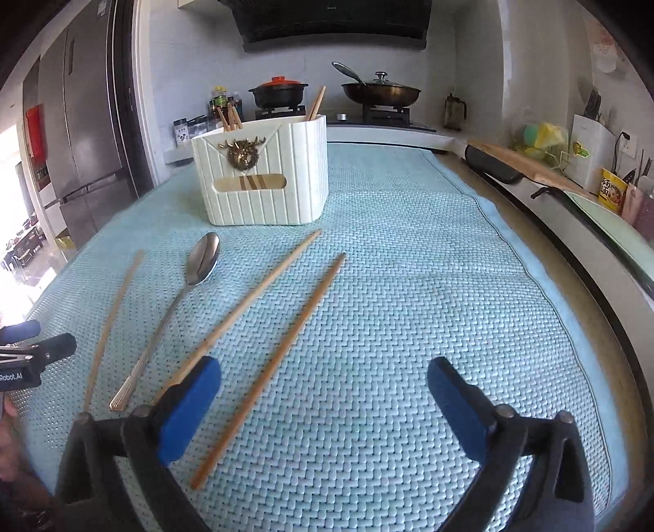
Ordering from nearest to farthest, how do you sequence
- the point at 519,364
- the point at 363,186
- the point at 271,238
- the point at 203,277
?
the point at 519,364
the point at 203,277
the point at 271,238
the point at 363,186

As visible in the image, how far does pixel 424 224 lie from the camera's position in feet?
1.002

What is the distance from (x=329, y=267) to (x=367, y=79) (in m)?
1.264

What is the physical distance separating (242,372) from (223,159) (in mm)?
234

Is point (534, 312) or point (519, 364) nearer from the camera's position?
point (519, 364)

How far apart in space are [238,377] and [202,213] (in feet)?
1.008

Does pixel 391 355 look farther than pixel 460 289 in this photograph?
No

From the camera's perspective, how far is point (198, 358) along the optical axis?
161mm

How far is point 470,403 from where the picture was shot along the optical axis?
67 mm

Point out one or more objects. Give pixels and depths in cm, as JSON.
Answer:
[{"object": "spoon", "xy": [202, 261], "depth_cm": 23.2}]

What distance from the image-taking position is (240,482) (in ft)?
0.330

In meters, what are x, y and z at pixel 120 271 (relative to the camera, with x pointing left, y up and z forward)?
(0.276, 0.016, 0.259)

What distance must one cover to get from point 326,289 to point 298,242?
77 millimetres

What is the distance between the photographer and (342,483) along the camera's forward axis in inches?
4.00

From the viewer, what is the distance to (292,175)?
26.0cm

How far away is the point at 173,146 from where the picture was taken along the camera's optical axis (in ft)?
2.557

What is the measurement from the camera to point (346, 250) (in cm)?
25.9

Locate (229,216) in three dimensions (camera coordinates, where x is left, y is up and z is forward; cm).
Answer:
(12.4, 8.8, 30.6)
